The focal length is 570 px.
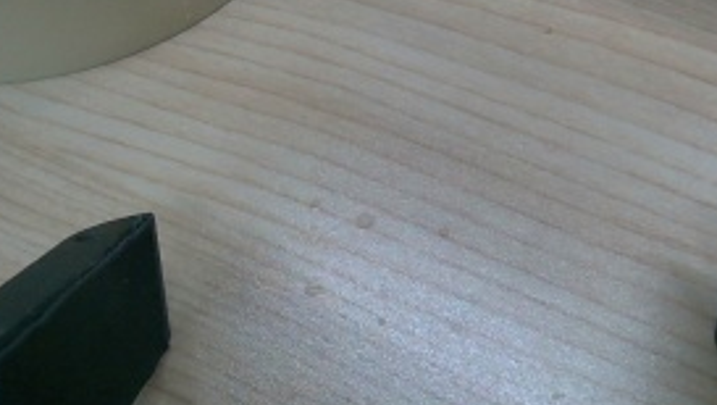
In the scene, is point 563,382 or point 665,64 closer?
point 563,382

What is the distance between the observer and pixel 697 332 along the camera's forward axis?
95 millimetres

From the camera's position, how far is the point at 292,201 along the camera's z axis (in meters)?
0.110

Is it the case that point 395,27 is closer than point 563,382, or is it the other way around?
point 563,382

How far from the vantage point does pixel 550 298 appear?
9.9 centimetres

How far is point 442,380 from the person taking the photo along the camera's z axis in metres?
0.094

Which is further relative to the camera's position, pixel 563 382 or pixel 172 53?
pixel 172 53

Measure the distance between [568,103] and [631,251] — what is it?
33mm

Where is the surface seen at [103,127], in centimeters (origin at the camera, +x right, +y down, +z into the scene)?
(-5.2, -1.5, 11.9)

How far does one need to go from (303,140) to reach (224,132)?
0.053 feet

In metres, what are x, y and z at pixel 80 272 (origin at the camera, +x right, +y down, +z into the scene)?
(-0.032, 0.008, 0.069)

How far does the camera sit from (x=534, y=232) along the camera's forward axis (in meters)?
0.104

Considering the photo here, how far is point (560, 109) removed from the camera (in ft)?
0.379

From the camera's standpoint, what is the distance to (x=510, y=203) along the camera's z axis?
0.351ft

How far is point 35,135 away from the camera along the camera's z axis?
0.119 m

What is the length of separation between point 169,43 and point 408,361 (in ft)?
0.282

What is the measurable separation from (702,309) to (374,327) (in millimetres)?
58

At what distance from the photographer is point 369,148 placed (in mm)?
114

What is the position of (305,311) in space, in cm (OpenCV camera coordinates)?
(-0.9, 1.9, 10.0)

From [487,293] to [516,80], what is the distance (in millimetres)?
47

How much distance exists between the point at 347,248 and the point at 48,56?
0.074 m
